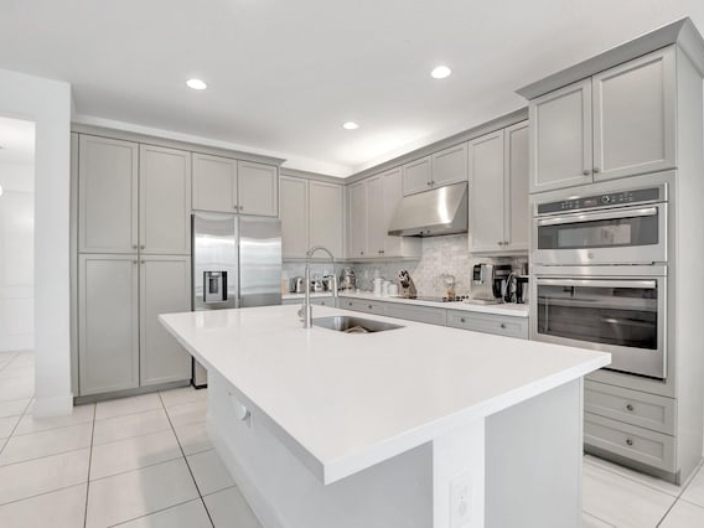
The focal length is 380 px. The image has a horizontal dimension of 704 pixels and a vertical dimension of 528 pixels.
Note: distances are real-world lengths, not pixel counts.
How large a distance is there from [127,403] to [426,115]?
3745 mm

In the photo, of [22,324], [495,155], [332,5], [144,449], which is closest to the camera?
[332,5]

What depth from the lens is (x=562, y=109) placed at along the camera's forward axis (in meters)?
2.35

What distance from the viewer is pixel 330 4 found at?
6.73ft

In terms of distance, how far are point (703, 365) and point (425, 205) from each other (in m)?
2.37

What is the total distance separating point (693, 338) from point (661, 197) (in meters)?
0.84

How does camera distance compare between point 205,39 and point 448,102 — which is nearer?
point 205,39

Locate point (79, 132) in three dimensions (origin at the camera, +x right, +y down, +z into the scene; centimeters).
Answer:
(-232, -113, 330)

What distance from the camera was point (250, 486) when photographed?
73.3 inches

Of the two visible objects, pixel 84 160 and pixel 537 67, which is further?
pixel 84 160

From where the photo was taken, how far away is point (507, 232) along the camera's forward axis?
3.04 meters

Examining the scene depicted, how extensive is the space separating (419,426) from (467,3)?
7.25 ft

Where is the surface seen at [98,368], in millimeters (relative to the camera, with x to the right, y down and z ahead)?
(-2205, 913, 3351)

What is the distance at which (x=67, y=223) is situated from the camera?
3045mm

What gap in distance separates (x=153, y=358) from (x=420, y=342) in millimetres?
3015

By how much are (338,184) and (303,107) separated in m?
1.69

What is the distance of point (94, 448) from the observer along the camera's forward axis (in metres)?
2.51

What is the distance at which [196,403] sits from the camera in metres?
3.32

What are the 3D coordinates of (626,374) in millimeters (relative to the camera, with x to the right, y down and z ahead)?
(1577, 636, 2102)

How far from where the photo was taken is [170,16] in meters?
2.18

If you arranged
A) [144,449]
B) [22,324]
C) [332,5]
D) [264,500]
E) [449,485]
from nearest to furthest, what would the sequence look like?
1. [449,485]
2. [264,500]
3. [332,5]
4. [144,449]
5. [22,324]

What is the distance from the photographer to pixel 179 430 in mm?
2763
